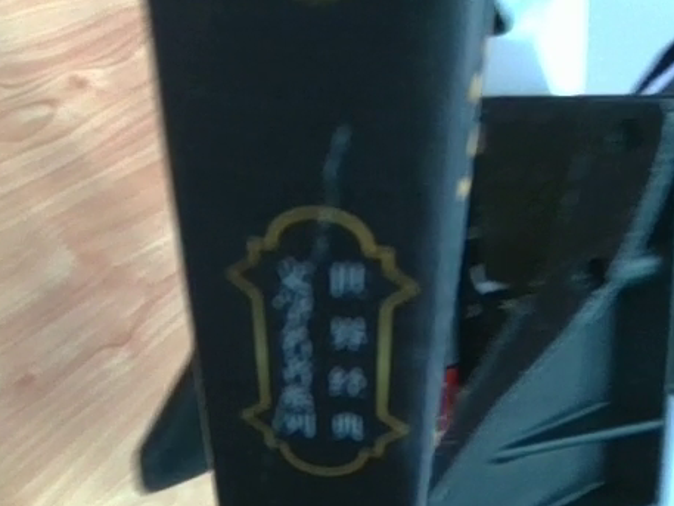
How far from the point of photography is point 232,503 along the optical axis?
2.40 inches

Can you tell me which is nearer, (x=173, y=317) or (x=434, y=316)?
(x=434, y=316)

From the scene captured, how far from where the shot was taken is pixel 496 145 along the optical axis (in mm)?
252

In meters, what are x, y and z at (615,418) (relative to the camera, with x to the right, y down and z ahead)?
(0.067, 0.040, 0.225)

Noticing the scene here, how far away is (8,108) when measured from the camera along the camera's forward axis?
18.44 inches

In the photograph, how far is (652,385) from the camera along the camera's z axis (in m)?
0.225

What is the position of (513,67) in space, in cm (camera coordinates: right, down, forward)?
(4.9, -5.0, 27.0)

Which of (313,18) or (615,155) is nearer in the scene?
(313,18)

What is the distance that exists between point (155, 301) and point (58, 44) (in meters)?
0.149

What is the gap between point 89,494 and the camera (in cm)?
39.8

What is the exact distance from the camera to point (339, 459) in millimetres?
58

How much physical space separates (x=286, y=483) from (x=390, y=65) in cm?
2.9

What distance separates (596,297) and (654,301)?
0.78 inches

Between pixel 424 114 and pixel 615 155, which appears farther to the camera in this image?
pixel 615 155

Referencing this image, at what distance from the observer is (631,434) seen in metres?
0.227

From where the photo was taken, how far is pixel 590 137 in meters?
0.223

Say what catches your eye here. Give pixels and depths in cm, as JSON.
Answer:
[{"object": "dark book", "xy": [317, 267], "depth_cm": 4.9}]

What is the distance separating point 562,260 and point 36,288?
0.282m
